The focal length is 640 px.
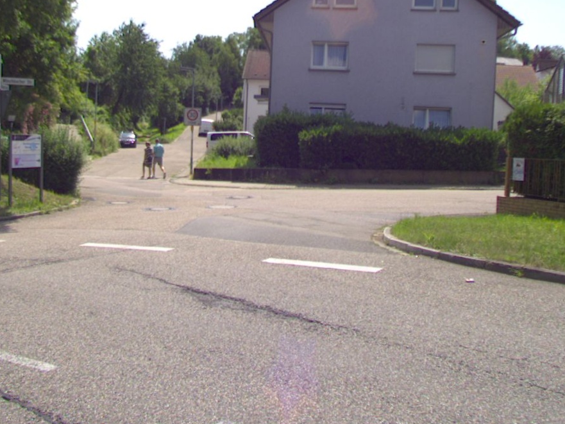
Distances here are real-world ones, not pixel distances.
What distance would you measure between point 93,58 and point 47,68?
187ft

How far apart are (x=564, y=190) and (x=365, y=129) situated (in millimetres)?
13586

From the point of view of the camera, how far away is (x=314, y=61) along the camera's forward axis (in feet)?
97.5

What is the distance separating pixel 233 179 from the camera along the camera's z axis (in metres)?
26.0

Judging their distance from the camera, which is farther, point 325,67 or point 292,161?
point 325,67

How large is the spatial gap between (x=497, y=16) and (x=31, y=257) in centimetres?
2551

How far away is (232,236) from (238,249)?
172 cm

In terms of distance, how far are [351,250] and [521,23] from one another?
23005mm

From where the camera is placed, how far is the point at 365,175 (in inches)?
978

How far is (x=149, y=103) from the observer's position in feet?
249

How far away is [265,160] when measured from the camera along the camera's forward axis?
87.4 ft

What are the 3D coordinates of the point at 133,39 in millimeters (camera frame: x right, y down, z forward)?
(-18138, -20353, 75386)

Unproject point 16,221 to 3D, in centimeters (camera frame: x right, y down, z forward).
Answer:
(-563, 21, 1327)

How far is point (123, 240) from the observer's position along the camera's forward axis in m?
10.1

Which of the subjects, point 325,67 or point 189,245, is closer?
point 189,245

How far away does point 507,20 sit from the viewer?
1125 inches

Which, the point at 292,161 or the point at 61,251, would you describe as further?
the point at 292,161

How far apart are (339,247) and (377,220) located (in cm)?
405

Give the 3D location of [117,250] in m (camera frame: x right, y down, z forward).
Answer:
(-2.37, 0.54, 9.10)

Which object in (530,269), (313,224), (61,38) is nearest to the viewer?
(530,269)

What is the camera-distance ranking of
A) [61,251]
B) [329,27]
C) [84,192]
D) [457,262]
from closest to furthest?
[457,262] < [61,251] < [84,192] < [329,27]

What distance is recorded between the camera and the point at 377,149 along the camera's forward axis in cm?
2454

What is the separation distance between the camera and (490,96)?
2905cm
